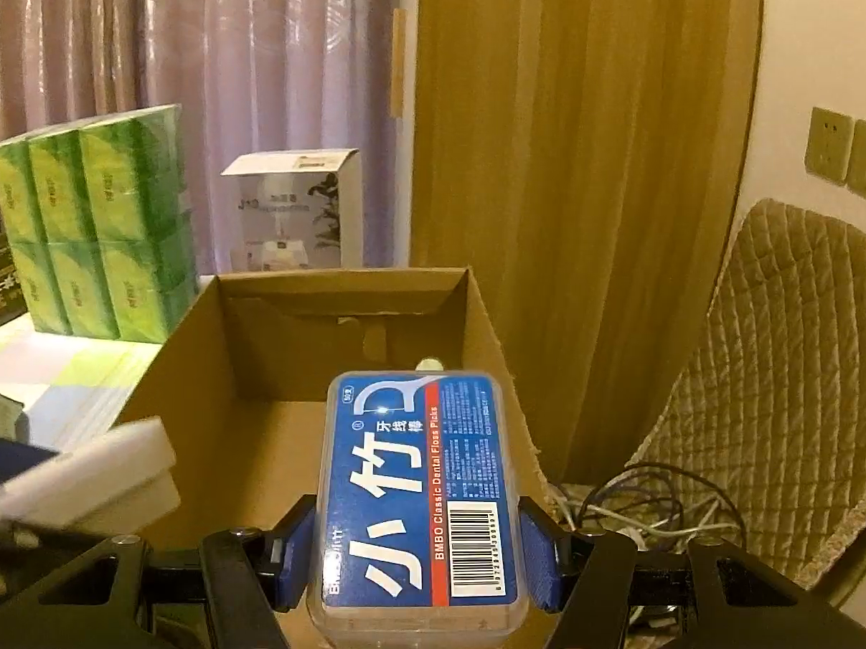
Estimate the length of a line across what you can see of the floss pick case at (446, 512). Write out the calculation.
Actual size ≈ 4.8 cm
Edge pixels: (317, 512), (519, 512)
Size in the image = 519 - 317 = 202 px
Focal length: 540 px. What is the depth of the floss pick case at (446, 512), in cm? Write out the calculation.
Distance from the camera = focal length × actual size / size in the image = 540 × 4.8 / 202 = 12.8 cm
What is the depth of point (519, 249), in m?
0.73
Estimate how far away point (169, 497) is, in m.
0.15
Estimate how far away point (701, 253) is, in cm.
74.5
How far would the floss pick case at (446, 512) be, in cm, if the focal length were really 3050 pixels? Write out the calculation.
Distance from the camera = focal length × actual size / size in the image = 3050 × 4.8 / 202 = 72.5 cm
